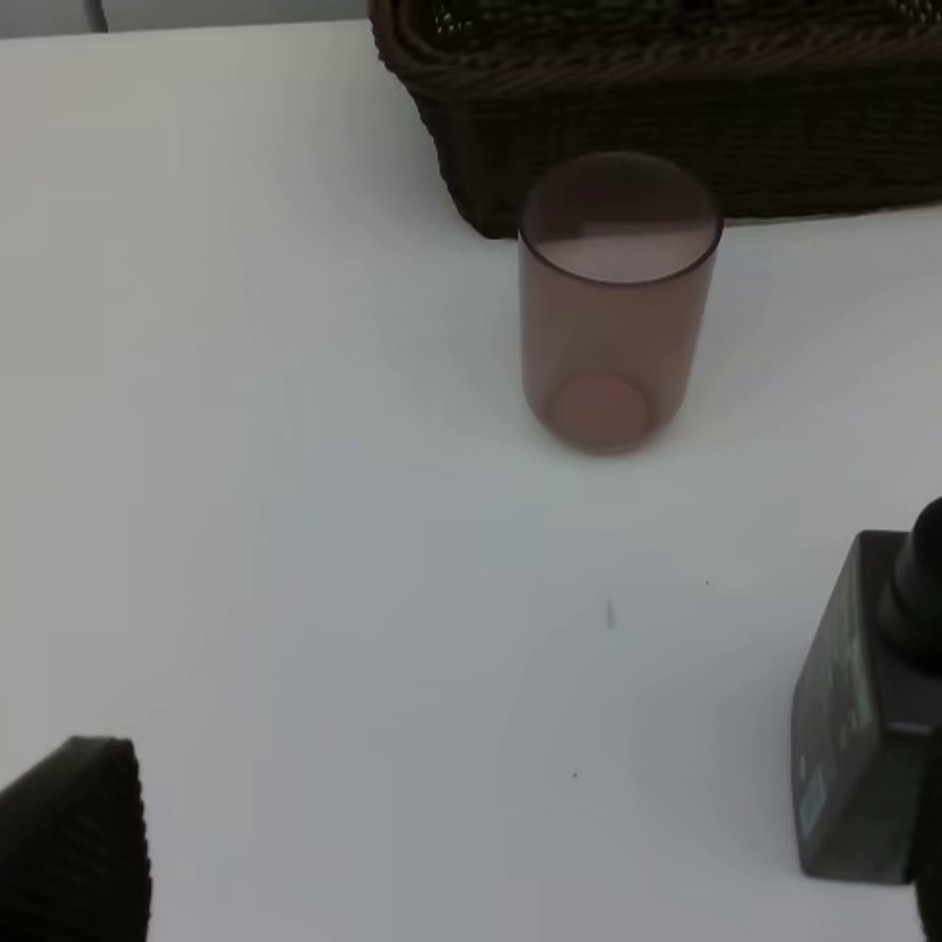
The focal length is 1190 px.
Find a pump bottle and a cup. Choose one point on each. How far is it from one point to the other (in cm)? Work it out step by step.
Pump bottle: pixel (917, 687), depth ≈ 26.8 cm
Cup: pixel (621, 299), depth ≈ 36.8 cm
Offset across the image ≈ 11.6 cm
Depth offset = 36.8 - 26.8 = 10.0 cm
Distance = √(offset across the image² + depth offset²) = √(11.6² + 10.0²) = 15.3 cm
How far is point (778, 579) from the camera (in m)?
0.41
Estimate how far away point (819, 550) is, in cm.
41.3
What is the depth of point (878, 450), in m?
0.44
